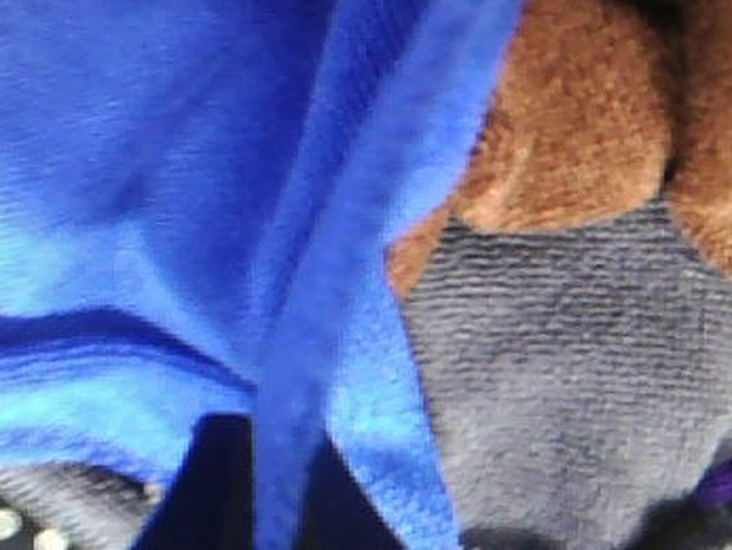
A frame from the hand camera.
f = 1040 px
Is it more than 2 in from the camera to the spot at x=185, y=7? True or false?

true

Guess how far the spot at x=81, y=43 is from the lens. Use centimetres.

about 13.0 cm

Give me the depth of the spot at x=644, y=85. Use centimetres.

about 13.5 cm

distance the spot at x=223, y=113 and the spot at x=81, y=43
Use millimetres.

about 21 mm

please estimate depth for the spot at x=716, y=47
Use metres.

about 0.129 m

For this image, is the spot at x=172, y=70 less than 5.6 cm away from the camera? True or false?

false

